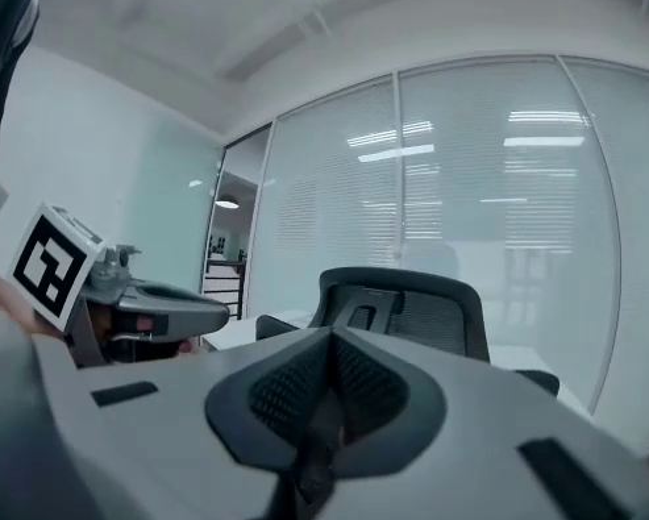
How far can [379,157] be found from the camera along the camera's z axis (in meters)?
0.952

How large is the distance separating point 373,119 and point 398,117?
0.156m

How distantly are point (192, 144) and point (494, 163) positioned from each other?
8.083ft

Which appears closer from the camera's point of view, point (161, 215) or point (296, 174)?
point (296, 174)

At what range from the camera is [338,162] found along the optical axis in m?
1.089

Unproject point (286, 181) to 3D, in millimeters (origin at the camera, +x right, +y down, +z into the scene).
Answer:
(-271, -550, 1311)

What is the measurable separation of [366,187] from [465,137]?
559mm

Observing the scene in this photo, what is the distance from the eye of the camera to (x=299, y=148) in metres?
1.271

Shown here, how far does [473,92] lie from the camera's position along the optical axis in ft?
2.166

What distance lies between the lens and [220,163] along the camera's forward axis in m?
1.885

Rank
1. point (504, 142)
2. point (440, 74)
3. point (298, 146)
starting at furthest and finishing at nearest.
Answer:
1. point (298, 146)
2. point (440, 74)
3. point (504, 142)

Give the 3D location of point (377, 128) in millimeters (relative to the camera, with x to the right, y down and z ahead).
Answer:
(301, -743, 961)

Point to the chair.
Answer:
[414, 302]

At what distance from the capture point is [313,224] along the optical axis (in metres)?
1.157

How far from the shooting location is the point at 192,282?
181.8 cm

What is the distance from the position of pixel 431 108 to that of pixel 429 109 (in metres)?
0.012

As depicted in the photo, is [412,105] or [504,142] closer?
[504,142]

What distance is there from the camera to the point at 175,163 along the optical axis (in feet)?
5.058
